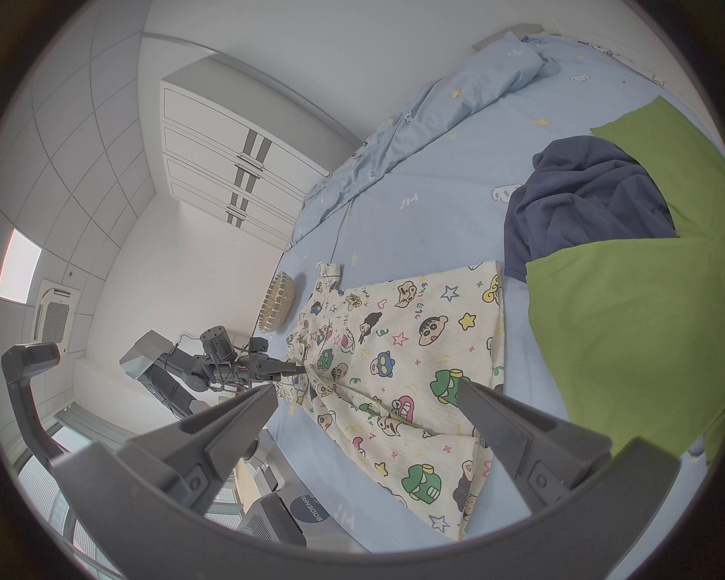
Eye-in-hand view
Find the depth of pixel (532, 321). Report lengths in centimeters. roughly 13.8 cm
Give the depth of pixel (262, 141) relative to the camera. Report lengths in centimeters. roughly 104.9 cm
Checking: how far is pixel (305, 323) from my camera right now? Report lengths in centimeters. roughly 53.4 cm
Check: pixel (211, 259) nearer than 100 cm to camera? no
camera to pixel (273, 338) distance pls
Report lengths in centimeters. roughly 79.7 cm
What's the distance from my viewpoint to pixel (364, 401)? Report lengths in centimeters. roughly 28.4 cm
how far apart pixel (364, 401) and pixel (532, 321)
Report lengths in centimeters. roughly 25.5 cm
